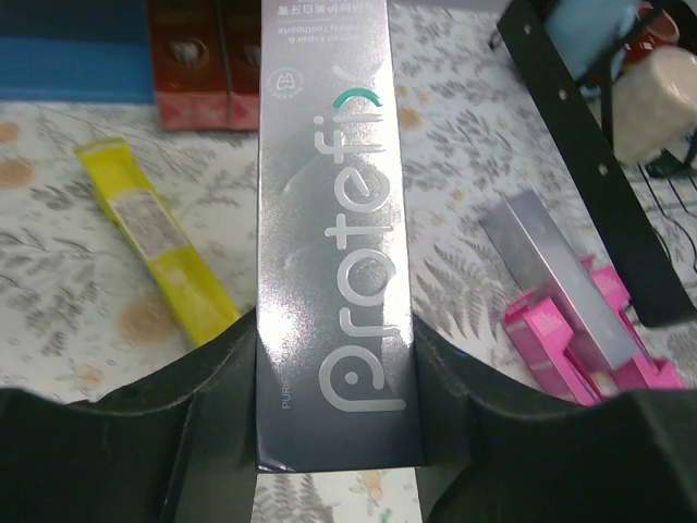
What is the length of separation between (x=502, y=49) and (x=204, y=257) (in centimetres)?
46.1

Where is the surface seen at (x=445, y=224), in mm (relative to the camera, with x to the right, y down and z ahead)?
(102, -39, 410)

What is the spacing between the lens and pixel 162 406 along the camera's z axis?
61 millimetres

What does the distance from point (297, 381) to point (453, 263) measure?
31.4 cm

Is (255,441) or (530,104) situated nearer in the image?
(255,441)

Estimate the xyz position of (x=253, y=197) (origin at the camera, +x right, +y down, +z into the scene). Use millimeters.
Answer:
(-75, -59, 370)

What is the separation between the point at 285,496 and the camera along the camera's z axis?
0.944ft

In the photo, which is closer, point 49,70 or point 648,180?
point 49,70

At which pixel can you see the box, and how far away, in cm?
[332,218], 11.7 cm

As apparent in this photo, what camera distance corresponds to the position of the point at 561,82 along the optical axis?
1.450ft

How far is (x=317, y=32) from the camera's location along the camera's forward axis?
13.4 centimetres

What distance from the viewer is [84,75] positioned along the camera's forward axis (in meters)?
0.363

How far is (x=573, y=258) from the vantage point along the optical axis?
0.376 m

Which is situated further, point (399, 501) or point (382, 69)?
point (399, 501)

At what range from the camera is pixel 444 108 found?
472 mm

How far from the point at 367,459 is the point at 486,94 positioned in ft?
1.632

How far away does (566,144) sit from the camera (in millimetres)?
444

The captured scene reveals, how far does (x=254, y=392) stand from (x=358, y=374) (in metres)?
0.029
